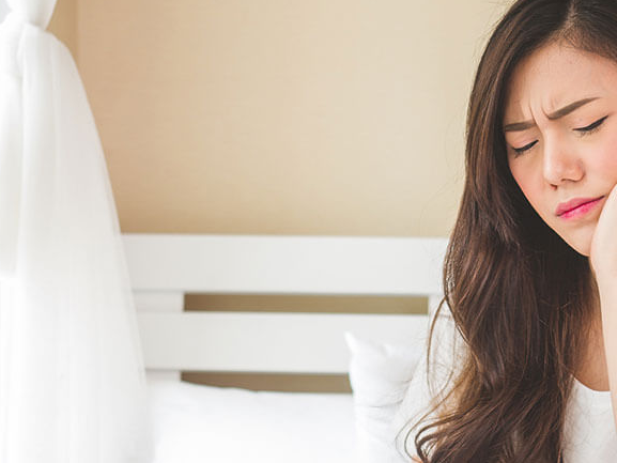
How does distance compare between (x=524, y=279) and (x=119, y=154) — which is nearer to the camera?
(x=524, y=279)

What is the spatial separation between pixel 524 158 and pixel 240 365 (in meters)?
1.13

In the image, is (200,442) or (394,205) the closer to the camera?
(200,442)

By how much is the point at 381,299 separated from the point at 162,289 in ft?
1.70

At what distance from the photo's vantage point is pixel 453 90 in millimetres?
2201

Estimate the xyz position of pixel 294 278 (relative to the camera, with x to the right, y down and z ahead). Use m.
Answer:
(-0.03, 0.11, 2.14)

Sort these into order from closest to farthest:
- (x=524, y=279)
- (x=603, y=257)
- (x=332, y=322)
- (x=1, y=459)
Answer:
(x=603, y=257), (x=524, y=279), (x=1, y=459), (x=332, y=322)

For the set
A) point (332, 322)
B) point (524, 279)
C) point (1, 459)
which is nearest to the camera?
point (524, 279)

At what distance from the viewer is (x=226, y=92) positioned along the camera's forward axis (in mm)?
2281

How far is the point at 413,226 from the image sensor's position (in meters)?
2.21

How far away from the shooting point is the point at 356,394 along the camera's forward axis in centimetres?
183

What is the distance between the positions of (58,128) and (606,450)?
3.46 ft

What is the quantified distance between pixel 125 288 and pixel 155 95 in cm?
68

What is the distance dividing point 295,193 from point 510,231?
40.3 inches

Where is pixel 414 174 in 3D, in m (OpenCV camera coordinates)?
(0.26, -0.14, 2.22)

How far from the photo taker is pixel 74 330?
163 cm

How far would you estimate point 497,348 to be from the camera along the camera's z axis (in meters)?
1.29

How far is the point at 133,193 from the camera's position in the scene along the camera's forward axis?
2.31m

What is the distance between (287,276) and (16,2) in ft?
2.72

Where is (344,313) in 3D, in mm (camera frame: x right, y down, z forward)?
(88, 197, 2213)

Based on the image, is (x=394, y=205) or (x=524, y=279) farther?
(x=394, y=205)

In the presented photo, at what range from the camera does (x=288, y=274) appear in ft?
7.04

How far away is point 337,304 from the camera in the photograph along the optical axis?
226 cm
